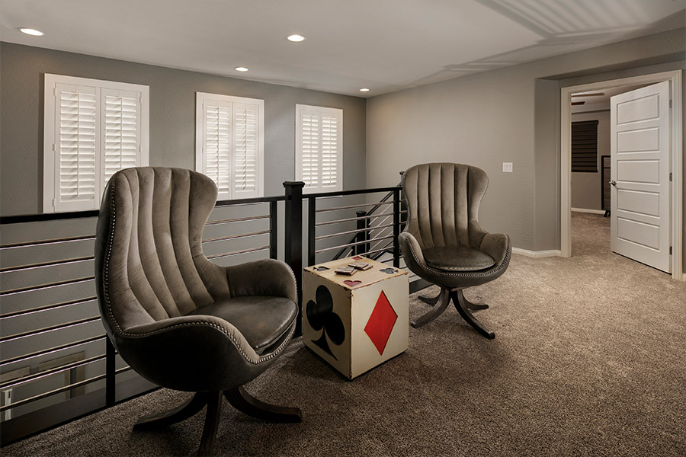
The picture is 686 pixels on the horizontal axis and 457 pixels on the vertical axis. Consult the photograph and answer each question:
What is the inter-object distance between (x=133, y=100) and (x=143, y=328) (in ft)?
13.9

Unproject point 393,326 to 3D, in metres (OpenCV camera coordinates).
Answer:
(0.29, 0.57, 2.19)

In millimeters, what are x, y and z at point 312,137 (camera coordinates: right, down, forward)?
(-515, -1521, 6332)

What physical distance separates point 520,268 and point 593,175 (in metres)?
5.91

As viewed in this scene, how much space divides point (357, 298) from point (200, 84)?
14.4 feet

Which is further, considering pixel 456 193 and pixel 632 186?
pixel 632 186

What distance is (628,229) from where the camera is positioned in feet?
15.2

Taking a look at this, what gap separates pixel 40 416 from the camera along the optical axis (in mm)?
1644

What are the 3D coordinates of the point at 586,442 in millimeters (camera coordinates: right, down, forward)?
(995, 873, 1549)

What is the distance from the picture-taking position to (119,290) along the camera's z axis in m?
1.43

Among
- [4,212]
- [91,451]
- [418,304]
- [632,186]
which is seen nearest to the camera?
[91,451]

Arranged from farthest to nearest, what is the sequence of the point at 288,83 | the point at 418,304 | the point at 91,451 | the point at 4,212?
1. the point at 288,83
2. the point at 4,212
3. the point at 418,304
4. the point at 91,451

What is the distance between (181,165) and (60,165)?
1309mm

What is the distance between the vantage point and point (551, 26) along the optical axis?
3.53 meters

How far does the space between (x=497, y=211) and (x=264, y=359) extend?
4560 mm

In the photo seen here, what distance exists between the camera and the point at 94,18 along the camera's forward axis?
3.27 metres

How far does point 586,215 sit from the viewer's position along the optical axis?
838cm

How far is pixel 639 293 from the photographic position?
3416 millimetres

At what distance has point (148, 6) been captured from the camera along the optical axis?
3.04m

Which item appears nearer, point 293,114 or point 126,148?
point 126,148

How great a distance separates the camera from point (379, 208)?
6.92 meters

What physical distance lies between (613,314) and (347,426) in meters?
2.43
